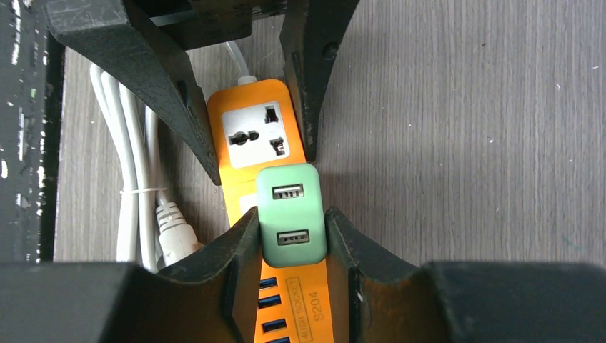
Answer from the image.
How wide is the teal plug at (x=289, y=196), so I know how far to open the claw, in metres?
0.025 m
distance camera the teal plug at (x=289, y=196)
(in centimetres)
12.1 cm
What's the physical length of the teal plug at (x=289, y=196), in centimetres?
3.9 cm
